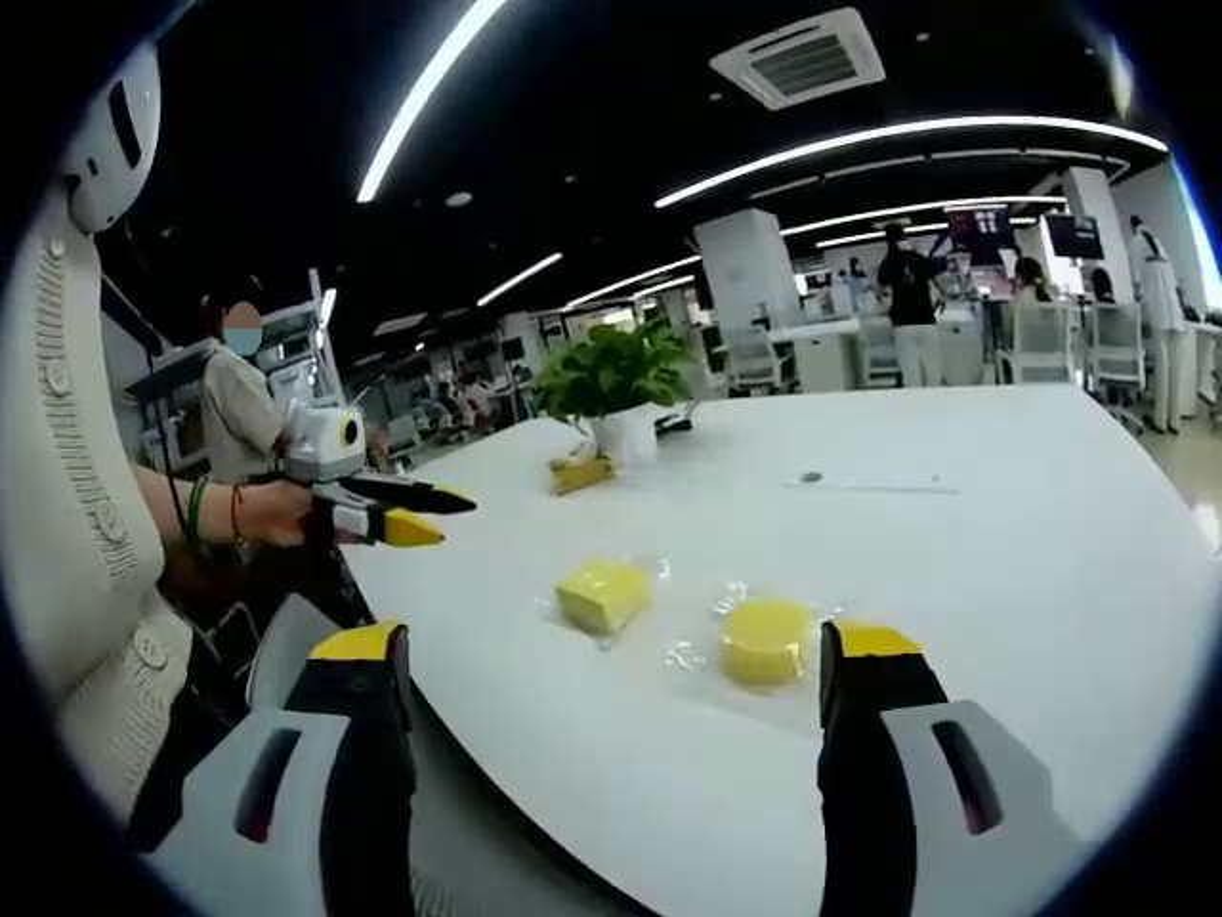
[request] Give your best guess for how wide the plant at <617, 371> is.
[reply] 18.9 centimetres
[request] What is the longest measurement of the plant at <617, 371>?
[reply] 36.3 centimetres
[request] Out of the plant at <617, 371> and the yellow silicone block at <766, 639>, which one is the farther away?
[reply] the plant
